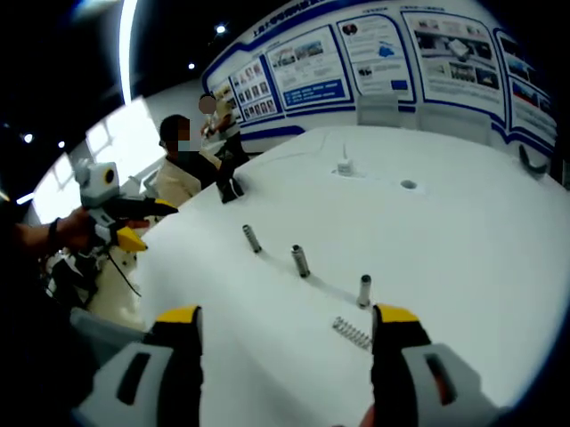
more remote of the spot at (385, 122) and the spot at (403, 241) ... the spot at (385, 122)
more remote of the spot at (388, 77) and the spot at (419, 166) ... the spot at (388, 77)
more remote of the spot at (172, 102) and the spot at (394, 221) ... the spot at (172, 102)
the spot at (286, 107) distance from lens ... 2.46m
Euclidean the spot at (394, 221)–the spot at (419, 166) ... 0.26m
